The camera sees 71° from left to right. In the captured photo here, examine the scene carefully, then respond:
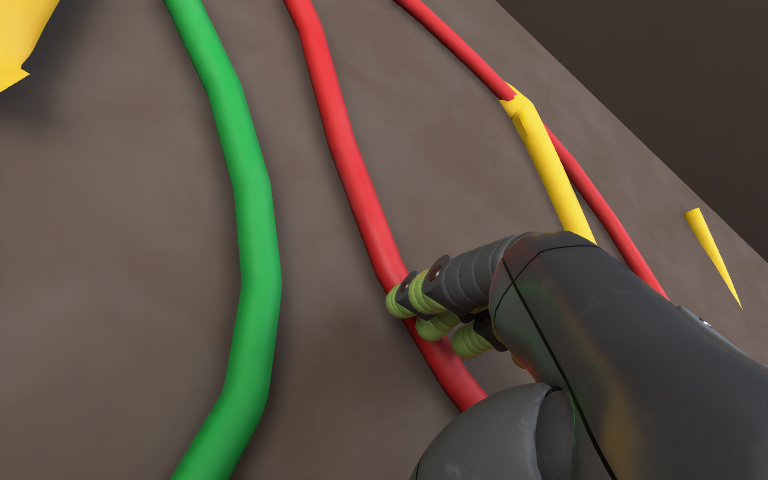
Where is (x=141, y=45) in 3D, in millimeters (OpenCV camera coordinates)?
(-104, -83, 232)

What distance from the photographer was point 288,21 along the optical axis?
0.296 meters

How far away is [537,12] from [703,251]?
3.019ft

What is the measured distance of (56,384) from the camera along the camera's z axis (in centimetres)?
15.8

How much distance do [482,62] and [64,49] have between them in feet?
0.872

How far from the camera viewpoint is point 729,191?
138.4 cm

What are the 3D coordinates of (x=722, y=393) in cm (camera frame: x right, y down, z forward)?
(4.7, 2.1, 7.5)

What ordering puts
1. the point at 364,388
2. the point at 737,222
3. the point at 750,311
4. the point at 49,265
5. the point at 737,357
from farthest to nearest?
the point at 737,222
the point at 750,311
the point at 364,388
the point at 49,265
the point at 737,357

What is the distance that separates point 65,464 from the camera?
15.0 cm

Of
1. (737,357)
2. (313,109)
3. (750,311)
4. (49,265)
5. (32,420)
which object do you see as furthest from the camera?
(750,311)

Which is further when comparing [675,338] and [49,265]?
[49,265]

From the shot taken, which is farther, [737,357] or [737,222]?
[737,222]

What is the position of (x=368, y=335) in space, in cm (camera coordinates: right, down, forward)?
(-0.7, 4.1, 23.0)

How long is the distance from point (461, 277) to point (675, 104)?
1.339 meters

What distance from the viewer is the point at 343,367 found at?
216 mm

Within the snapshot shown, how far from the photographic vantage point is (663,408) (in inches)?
2.98

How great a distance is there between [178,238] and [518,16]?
48.61 inches

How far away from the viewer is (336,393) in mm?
209

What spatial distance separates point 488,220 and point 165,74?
18.7 centimetres

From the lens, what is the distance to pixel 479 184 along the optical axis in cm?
33.0

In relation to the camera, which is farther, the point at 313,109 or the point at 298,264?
the point at 313,109

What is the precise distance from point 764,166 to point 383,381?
144.7cm

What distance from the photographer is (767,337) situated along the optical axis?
0.477m
